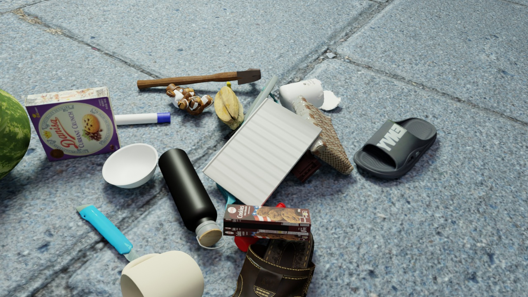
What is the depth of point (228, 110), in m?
0.884
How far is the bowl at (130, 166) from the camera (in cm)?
75.4
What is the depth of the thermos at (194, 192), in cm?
70.0
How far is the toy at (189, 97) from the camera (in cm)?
93.2
